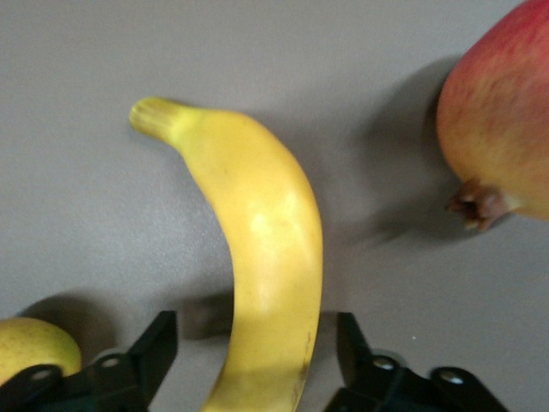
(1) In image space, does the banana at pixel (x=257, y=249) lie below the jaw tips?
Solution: no
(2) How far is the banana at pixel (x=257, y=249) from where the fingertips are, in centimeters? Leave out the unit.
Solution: 6.7
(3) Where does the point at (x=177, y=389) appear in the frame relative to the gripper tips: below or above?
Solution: below
